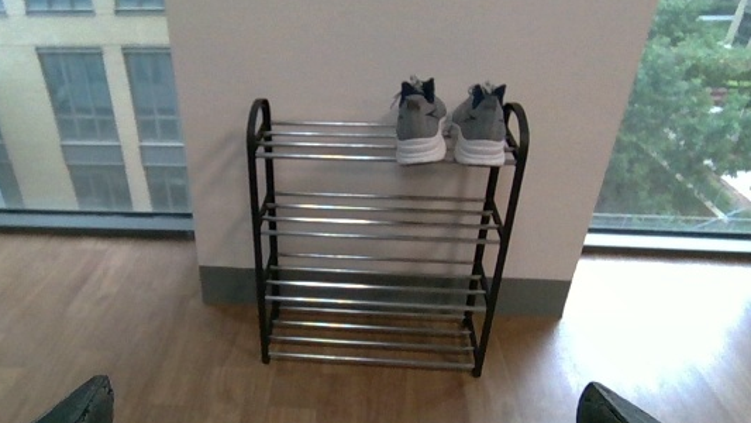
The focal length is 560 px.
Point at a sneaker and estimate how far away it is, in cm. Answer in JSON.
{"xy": [423, 112], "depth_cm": 95.5}
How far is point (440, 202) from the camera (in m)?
1.221
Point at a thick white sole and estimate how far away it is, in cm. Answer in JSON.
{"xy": [430, 150], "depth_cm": 99.2}
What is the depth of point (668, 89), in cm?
138.0
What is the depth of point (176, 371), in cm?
117.4
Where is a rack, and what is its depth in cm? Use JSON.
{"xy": [323, 319], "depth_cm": 133.1}
